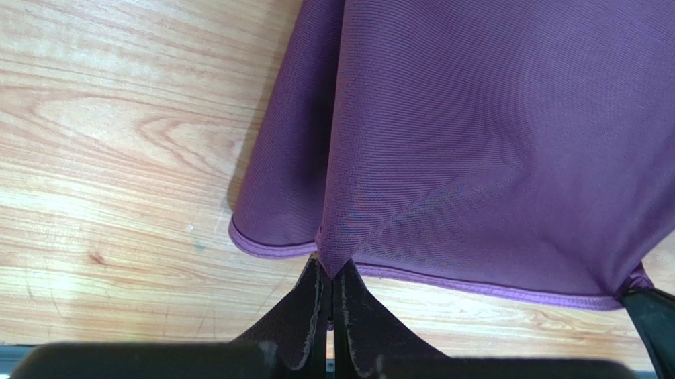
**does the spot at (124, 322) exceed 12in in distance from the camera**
no

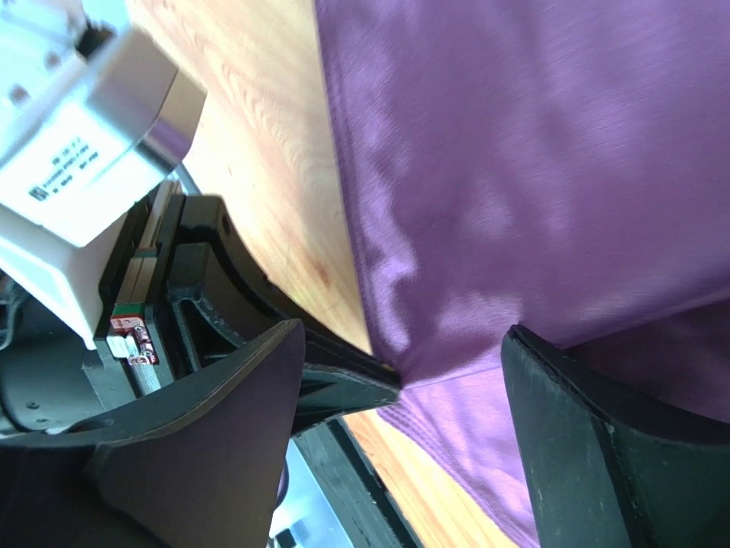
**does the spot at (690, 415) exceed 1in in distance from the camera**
yes

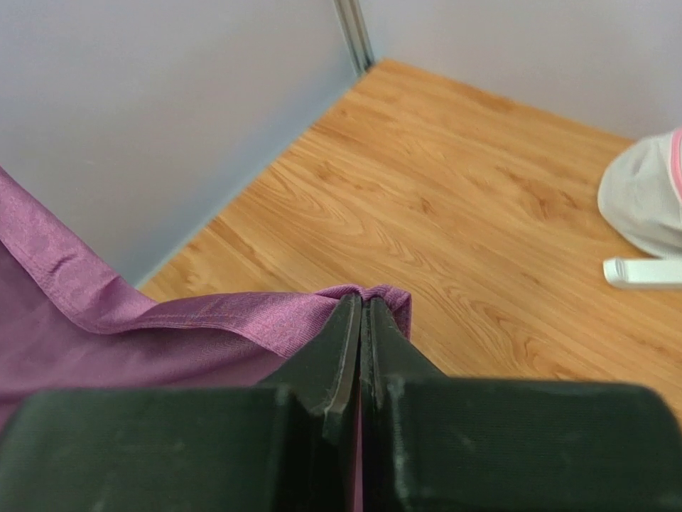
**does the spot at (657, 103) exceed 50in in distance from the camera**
no

